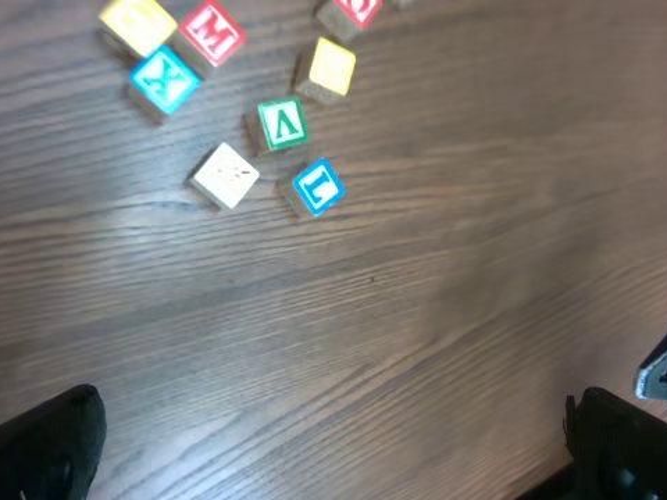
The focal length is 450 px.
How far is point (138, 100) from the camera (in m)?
0.279
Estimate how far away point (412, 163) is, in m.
0.381
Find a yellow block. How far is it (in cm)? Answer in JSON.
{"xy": [334, 63], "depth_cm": 31.0}
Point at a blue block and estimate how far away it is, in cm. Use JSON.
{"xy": [164, 78], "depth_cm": 26.3}
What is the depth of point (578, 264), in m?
0.487
